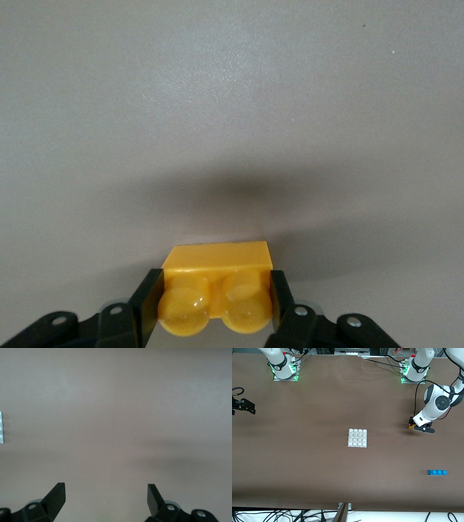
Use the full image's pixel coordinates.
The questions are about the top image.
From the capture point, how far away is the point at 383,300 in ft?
0.636

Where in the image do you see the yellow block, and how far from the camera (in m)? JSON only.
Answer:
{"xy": [216, 293], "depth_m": 0.154}

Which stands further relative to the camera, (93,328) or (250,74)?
(250,74)

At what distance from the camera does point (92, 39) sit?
16.4cm

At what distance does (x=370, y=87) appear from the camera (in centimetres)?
16.7

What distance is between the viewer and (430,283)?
19.1cm

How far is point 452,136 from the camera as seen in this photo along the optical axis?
0.172 meters

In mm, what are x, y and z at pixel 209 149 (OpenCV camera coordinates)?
(-16, -17, 175)

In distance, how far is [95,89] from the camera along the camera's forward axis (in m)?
0.169

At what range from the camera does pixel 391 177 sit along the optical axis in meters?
0.177

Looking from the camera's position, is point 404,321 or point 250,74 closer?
point 250,74

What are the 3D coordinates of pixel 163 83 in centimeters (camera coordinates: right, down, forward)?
(-4.2, -5.6, 16.8)

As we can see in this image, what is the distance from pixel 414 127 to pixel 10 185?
0.259 m

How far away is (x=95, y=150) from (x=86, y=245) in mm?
65

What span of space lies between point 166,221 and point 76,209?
0.198 feet

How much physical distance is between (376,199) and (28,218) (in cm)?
22.9

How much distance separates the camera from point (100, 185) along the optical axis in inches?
7.11

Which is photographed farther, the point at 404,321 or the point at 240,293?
the point at 404,321
